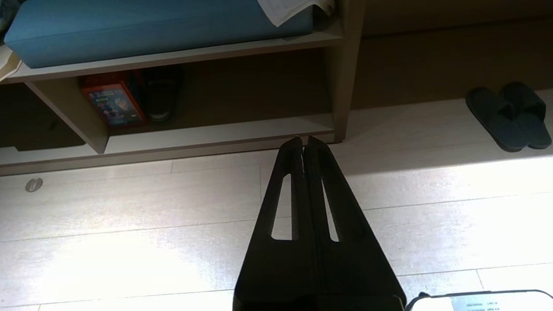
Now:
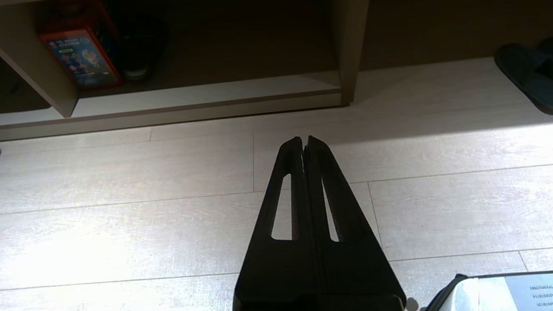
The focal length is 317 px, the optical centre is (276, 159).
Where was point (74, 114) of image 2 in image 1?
[106, 151]
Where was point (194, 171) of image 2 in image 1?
[211, 200]
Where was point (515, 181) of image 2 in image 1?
[476, 210]
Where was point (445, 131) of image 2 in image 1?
[421, 166]
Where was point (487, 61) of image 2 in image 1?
[460, 102]
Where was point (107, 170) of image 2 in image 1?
[136, 199]
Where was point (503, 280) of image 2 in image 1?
[449, 299]
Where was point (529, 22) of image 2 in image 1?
[496, 66]
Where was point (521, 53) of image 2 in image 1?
[487, 97]
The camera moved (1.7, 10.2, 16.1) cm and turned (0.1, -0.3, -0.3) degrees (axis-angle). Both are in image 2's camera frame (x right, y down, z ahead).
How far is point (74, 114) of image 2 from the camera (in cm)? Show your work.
Same point in image 1: (106, 151)
Lens distortion: small
Corrected for the turn = (106, 151) rotated by (-0.1, 0.3, 0.3) degrees = (108, 151)
Parallax in y = 151 − 114 = 37 px
Pixels from centre = 151 − 159 = -8 px
Depth = (focal length × move down − pixels from centre × move ahead) ÷ parallax = (317 × 10.2 − (-8) × 16.1) ÷ 37 = (3233.4 − (-128.8)) ÷ 37 = 3362.2 ÷ 37 = 90.9 cm
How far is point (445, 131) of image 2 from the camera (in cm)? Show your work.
Same point in image 1: (421, 166)
Lens distortion: small
Corrected for the turn = (421, 166) rotated by (-0.1, 0.3, 0.3) degrees = (423, 167)
Parallax in y = 167 − 131 = 36 px
Pixels from centre = 167 − 159 = 8 px
Depth = (focal length × move down − pixels from centre × move ahead) ÷ parallax = (317 × 10.2 − 8 × 16.1) ÷ 36 = (3233.4 − 128.8) ÷ 36 = 3104.6 ÷ 36 = 86.2 cm
